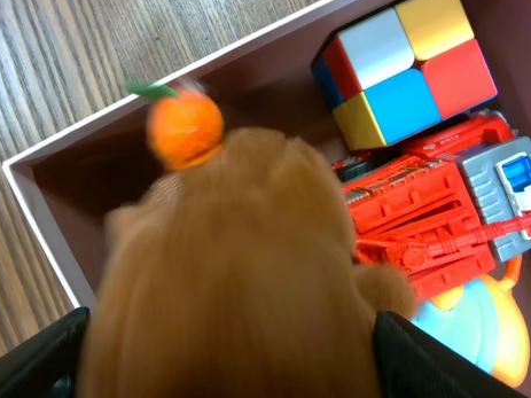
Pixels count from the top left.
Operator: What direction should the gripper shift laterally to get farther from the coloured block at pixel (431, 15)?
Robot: Left
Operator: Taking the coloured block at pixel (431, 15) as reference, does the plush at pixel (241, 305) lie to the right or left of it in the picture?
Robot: Left
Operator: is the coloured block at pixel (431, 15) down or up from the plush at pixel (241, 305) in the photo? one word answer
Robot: Up
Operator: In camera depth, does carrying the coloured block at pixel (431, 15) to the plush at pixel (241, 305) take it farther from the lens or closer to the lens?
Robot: Closer
